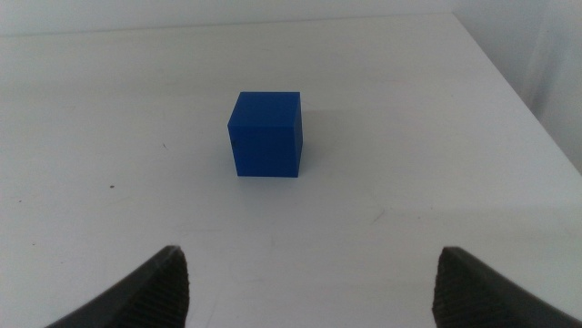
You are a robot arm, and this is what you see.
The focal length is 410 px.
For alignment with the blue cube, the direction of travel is left.
